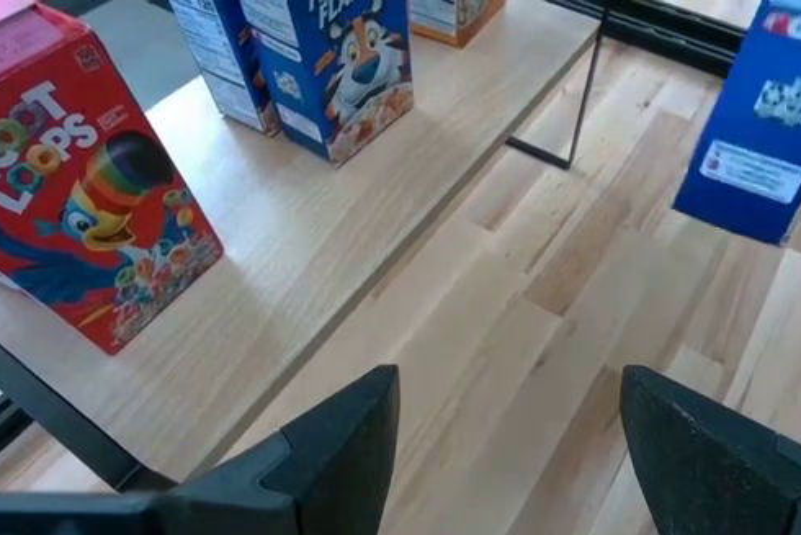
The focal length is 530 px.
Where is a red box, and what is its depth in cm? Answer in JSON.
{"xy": [76, 221], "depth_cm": 19.5}
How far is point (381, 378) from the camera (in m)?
0.098
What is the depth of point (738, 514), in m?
0.068
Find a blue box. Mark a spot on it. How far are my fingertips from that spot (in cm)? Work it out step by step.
Where the fingertips would meet: at (518, 391), depth ≈ 11.0 cm
Blue box: at (329, 41), depth ≈ 25.0 cm
Forward = object depth − fingertip depth = 25.0 − 11.0 = 14.0 cm
Right of the fingertips ≈ -7.7 cm
Down from the fingertips ≈ -14.1 cm
Total distance = √(forward² + right² + down²) = √(14.0² + (-7.7)² + (-14.1)²) = 21.3 cm
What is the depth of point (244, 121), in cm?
31.7
